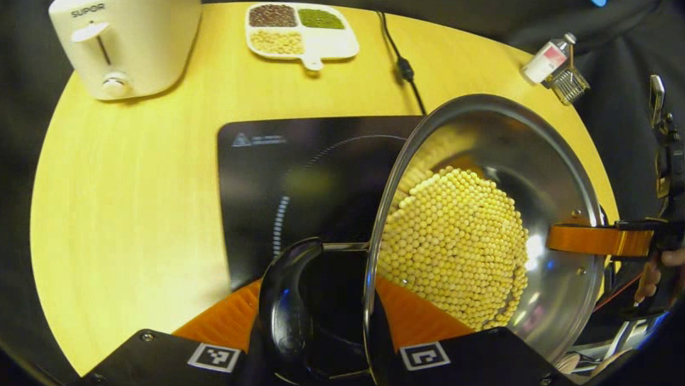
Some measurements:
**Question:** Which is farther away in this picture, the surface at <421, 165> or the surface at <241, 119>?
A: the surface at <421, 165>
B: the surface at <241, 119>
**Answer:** B

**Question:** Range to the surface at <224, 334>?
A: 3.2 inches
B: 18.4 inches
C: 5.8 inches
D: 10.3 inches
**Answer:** A

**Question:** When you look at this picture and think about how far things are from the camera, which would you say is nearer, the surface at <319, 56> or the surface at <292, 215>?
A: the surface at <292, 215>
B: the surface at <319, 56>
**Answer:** A

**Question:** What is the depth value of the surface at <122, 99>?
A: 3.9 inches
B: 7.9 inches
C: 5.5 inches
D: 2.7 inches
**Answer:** B

